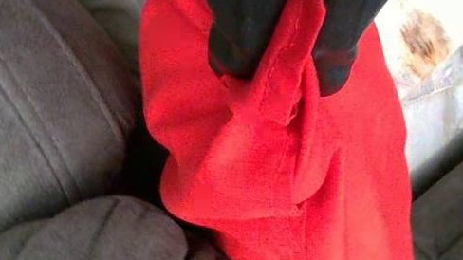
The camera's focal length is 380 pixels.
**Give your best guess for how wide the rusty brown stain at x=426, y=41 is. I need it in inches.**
4.2 inches

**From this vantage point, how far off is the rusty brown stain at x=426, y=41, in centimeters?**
81.7 centimeters

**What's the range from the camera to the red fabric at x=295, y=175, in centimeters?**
8.2 centimeters

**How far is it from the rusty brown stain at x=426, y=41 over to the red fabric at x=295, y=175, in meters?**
0.816 meters

